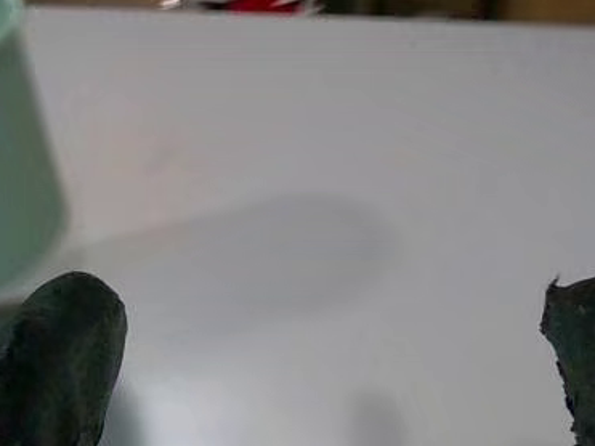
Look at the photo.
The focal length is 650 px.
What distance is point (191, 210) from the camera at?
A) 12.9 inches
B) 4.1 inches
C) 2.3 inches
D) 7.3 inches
A
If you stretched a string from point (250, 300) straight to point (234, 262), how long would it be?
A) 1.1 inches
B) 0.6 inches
A
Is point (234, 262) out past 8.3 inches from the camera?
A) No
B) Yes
B
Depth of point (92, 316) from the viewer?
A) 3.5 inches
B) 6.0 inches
A
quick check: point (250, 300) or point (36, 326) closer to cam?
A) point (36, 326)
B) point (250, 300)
A
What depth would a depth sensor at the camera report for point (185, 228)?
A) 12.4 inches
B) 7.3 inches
A
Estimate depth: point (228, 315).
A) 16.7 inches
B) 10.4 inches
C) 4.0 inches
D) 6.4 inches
B
